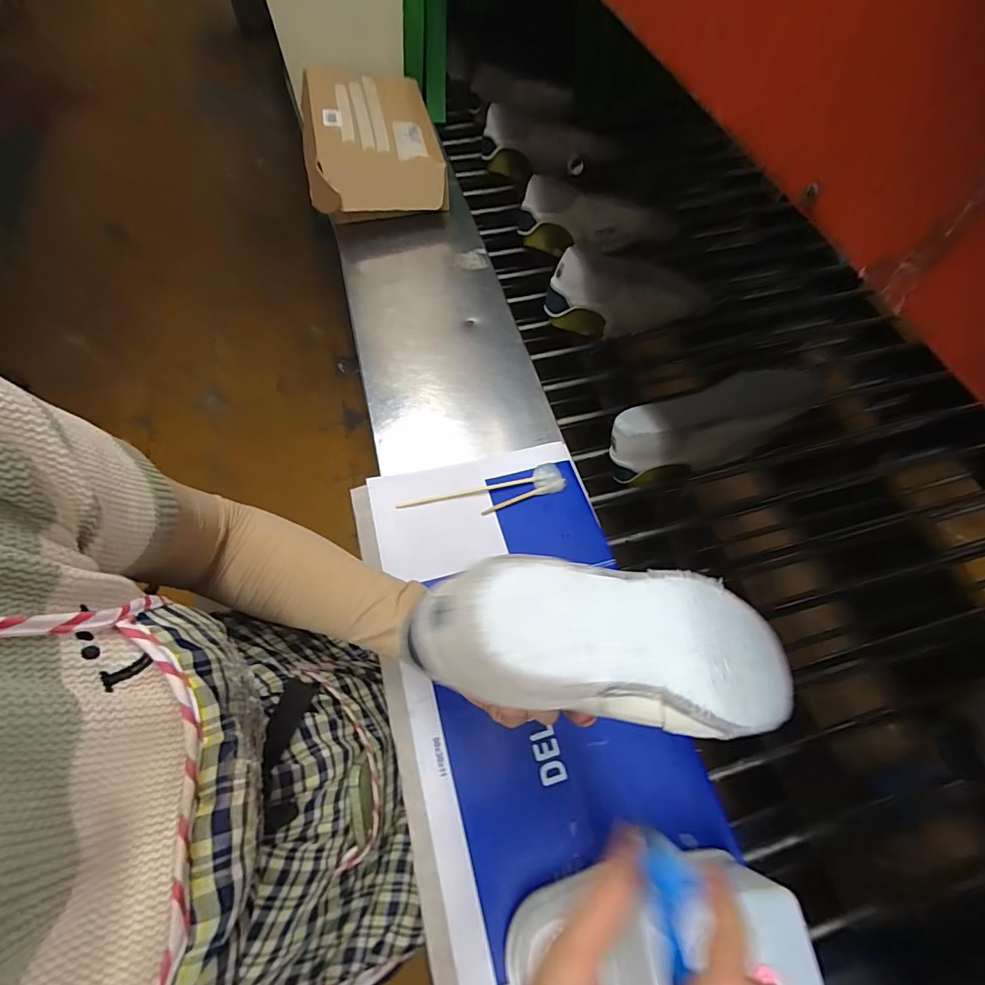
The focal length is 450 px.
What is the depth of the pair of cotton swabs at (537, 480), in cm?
52.8
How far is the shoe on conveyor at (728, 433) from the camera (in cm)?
57.5
